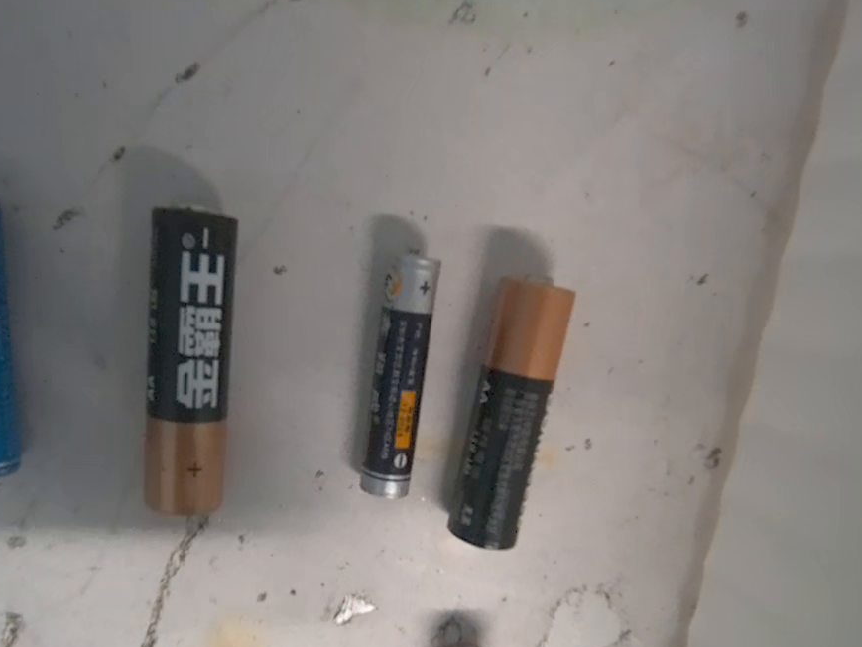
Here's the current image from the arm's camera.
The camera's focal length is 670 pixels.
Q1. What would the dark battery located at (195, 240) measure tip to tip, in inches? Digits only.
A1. 1.9

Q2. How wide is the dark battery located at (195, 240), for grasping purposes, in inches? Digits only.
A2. 0.5

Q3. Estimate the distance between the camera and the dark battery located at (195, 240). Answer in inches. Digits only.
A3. 4.3

